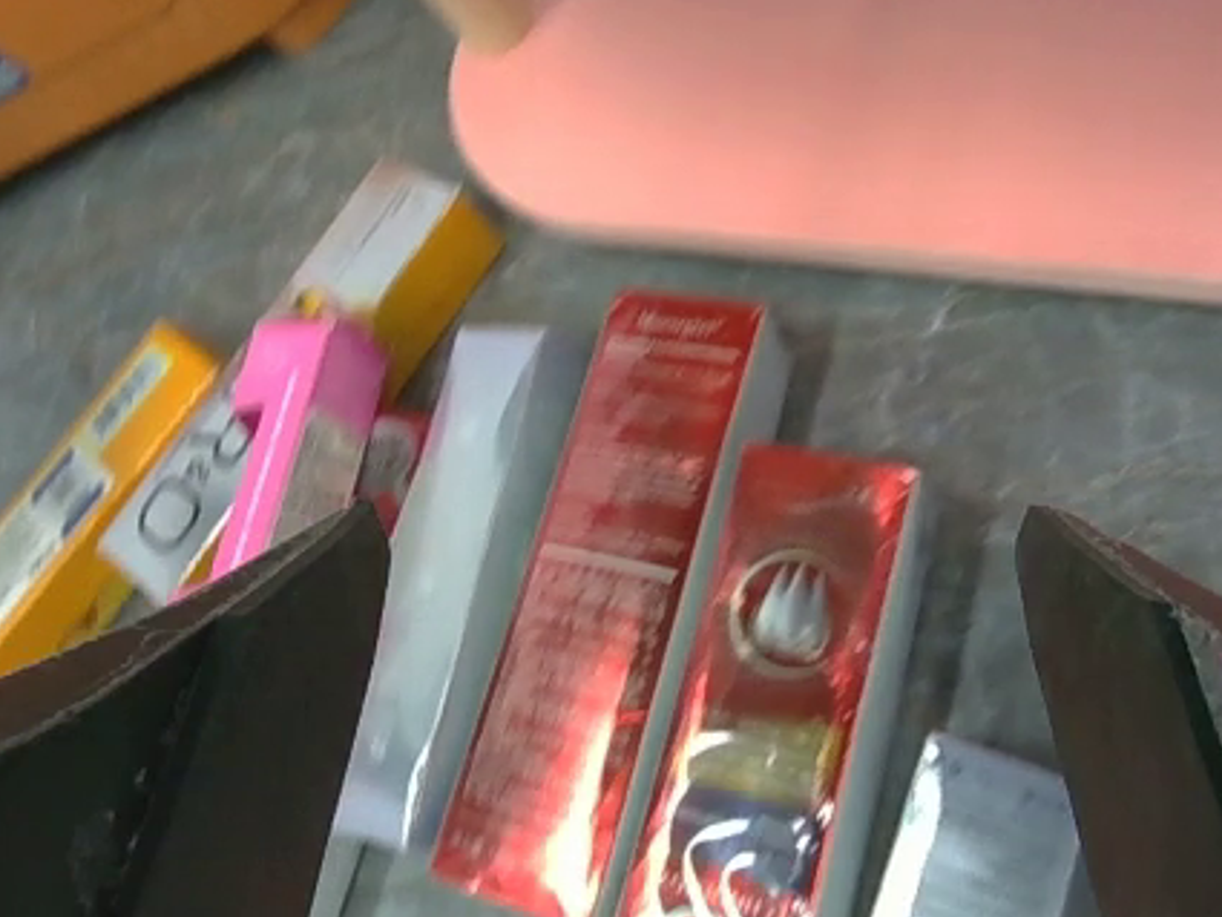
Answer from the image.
Which side edge, right or left, could the pink carton at column 311, row 375 reach only after the longer sideways trip?
Options: left | right
right

Would pulling the pink carton at column 311, row 375 to the left bring it closer to the centre of the photo?
Options: no | yes
no

